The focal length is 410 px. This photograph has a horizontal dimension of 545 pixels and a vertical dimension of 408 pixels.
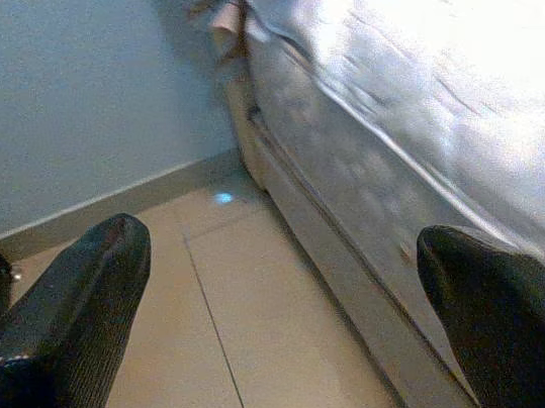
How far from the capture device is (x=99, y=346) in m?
0.07

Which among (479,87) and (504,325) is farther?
(479,87)

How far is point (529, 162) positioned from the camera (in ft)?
0.86

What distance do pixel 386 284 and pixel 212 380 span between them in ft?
1.49

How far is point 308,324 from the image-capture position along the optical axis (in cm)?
82.3

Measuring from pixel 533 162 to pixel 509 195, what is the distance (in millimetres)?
25

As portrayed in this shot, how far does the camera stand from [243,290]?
35.54 inches

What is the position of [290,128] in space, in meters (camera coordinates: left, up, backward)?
(-0.029, 0.121, -0.663)

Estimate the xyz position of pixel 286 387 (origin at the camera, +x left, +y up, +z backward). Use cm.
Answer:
(-2.5, -33.5, -75.2)

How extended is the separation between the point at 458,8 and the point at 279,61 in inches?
11.58

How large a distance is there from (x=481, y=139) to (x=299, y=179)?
43.1 cm

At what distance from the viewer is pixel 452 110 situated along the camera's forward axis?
0.33m

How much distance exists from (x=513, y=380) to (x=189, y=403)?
0.81 metres

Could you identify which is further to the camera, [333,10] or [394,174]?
[333,10]

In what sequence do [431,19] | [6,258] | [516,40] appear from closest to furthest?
[516,40] → [431,19] → [6,258]

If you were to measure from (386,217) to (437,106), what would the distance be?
0.14 m

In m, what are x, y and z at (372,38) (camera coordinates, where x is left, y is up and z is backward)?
(-0.103, 0.170, -0.424)

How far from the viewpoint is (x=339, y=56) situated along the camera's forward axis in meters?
0.46

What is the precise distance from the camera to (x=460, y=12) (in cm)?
36.4

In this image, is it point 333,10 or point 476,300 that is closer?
point 476,300

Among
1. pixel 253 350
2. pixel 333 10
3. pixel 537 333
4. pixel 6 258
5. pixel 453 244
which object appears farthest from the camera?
pixel 6 258

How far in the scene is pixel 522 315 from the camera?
69 mm

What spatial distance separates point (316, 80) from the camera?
1.637 feet
